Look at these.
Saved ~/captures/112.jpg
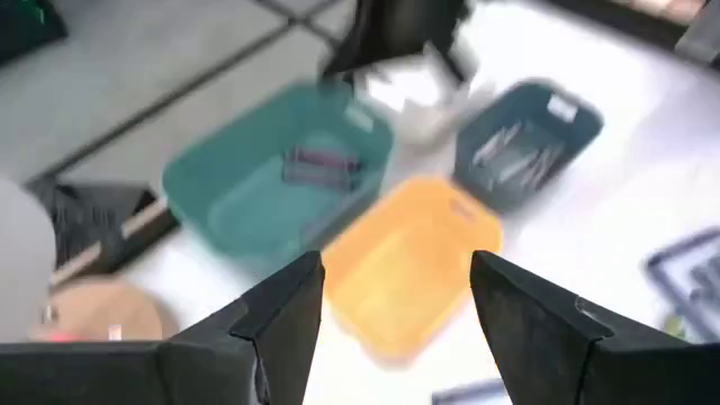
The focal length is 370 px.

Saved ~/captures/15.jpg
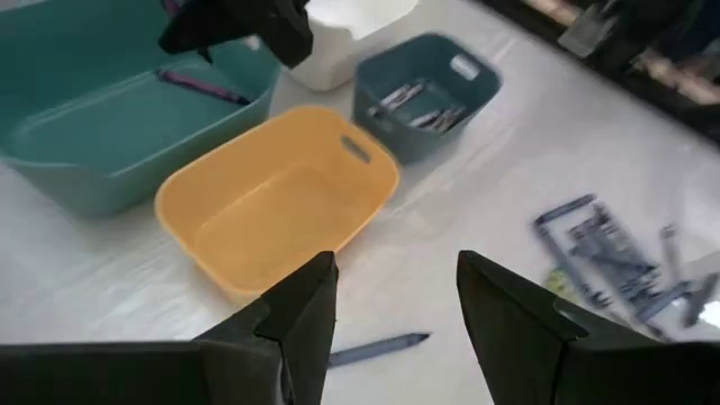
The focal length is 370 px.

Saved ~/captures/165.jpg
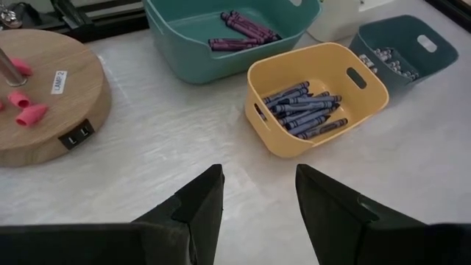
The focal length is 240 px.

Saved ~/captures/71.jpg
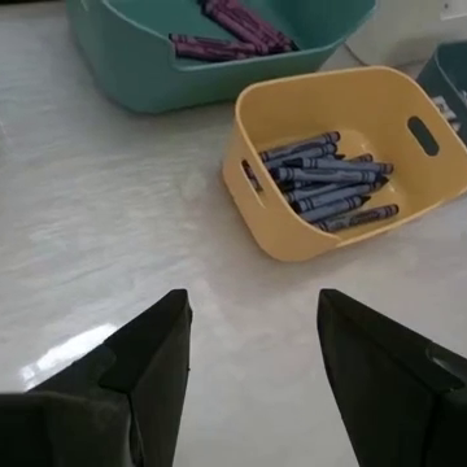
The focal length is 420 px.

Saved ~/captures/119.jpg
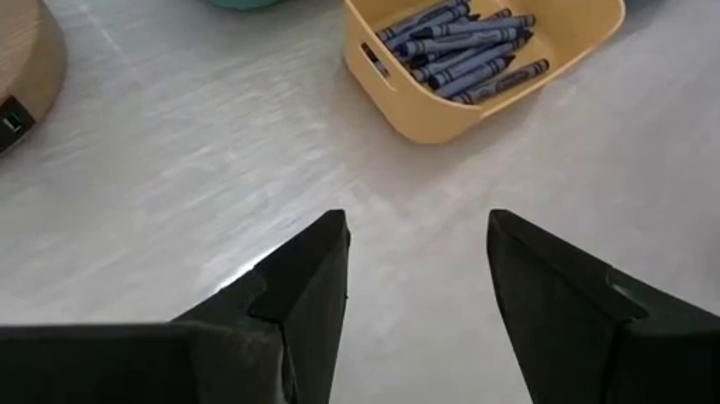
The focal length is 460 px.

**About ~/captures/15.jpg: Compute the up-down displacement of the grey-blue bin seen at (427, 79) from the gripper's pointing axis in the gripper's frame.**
2.0 inches up relative to the gripper axis.

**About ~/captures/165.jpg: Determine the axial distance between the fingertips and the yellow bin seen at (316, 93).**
Looks like 9.2 inches.

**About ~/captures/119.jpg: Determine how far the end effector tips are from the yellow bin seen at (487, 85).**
The yellow bin seen at (487, 85) is 7.9 inches away.

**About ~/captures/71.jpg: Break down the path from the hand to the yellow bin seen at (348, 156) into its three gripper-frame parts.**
3.7 inches to the right, 0.1 inches up and 9.2 inches forward in the gripper frame.

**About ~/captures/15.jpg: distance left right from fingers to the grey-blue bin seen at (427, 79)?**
Roughly 2.6 inches to the right for the grey-blue bin seen at (427, 79).

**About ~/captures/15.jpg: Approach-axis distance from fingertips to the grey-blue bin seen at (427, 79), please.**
It's 14.4 inches.

